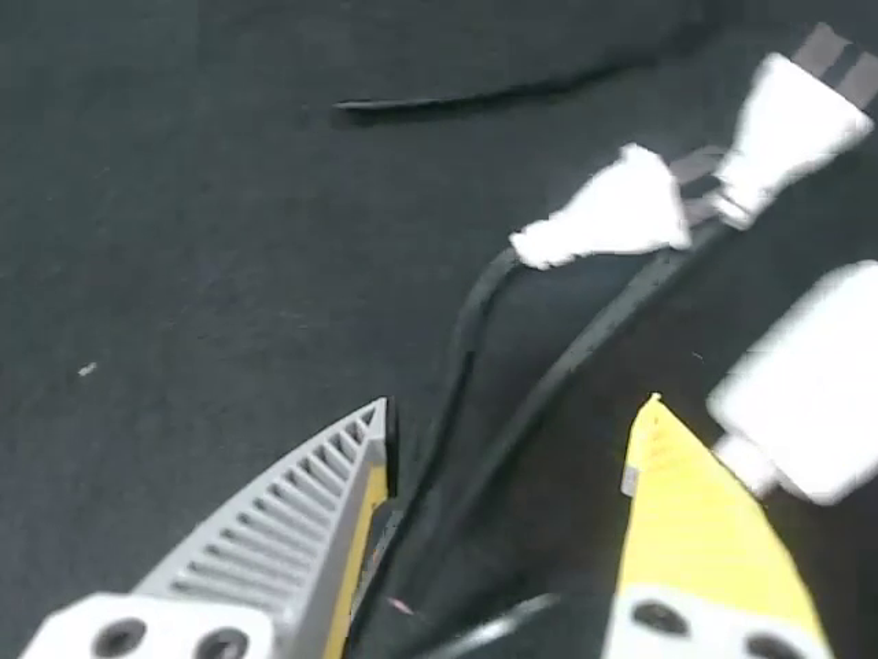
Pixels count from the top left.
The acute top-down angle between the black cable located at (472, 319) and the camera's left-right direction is 67 degrees.
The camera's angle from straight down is 7 degrees.
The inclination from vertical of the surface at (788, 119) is 80 degrees.
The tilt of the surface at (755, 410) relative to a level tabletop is 26 degrees.
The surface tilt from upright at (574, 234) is 64 degrees.
